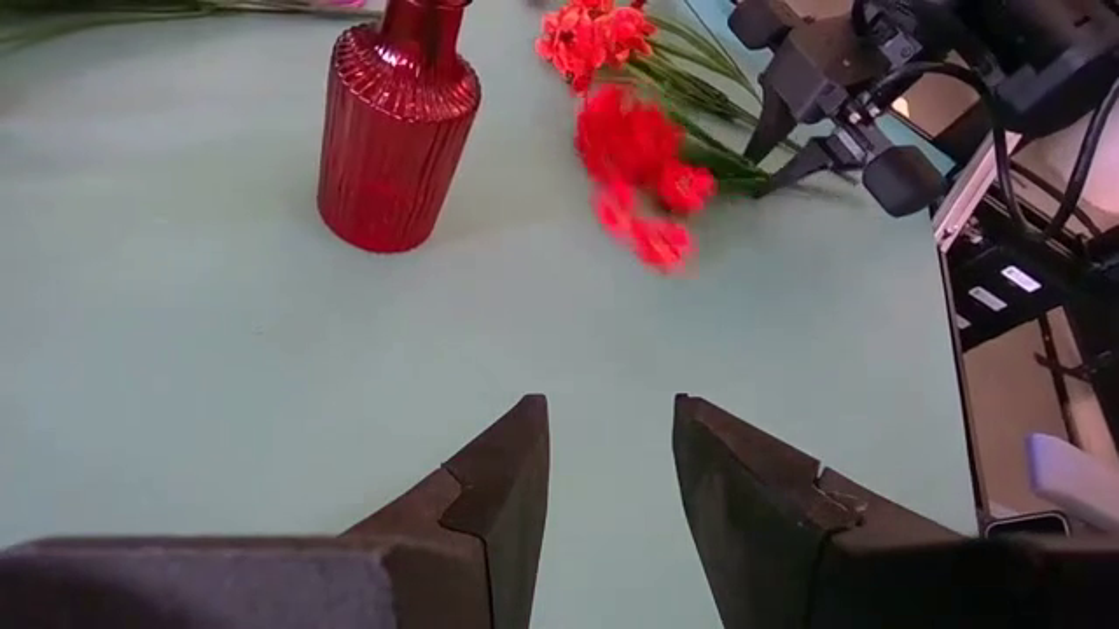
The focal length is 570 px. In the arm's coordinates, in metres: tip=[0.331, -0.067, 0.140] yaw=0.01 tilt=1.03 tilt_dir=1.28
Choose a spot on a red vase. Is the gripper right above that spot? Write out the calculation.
Red vase: pixel (403, 84)
Spot straight below the gripper: (430, 564)
Gap right in the picture ≈ -0.055 m
Gap up in the picture ≈ 0.149 m
Picture right, in the arm's axes = (cos(yaw), sin(yaw)) = (cos(0.01), sin(0.01)) = (1.000, 0.010)
Picture up, in the arm's axes = (-sin(yaw), cos(yaw)) = (-0.010, 1.000)
Move = gap right × picture right + gap up × picture up = -0.055 × (1.000, 0.010) + 0.149 × (-0.010, 1.000) = (-0.056, 0.148) m
New position = tip + move = (0.331, -0.067) + (-0.056, 0.148) = (0.275, 0.081) m
Distance to move = √((-0.056)² + 0.148²) = 0.158 m
Lined up (within 0.02 m)? 0.158 ≥ 0.02, so no
